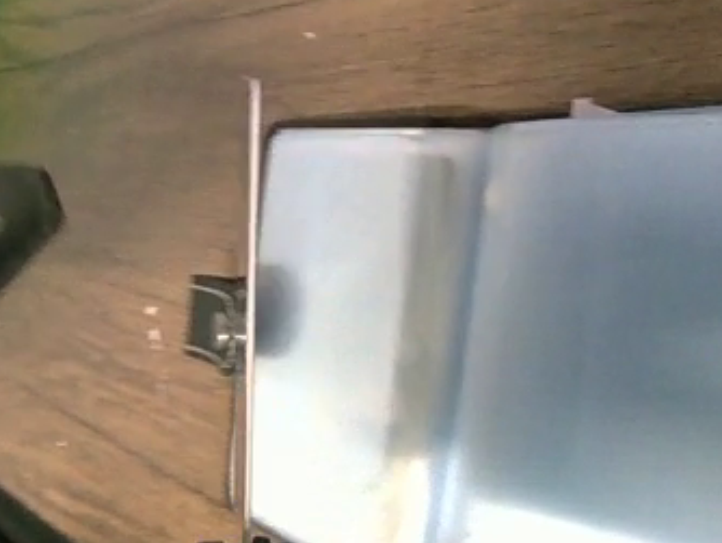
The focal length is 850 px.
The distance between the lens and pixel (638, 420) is 0.14m.
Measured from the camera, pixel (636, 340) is 0.14m away.
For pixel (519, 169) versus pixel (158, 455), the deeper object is pixel (158, 455).
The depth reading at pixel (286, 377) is 0.20m.
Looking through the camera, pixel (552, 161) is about 0.15m away.
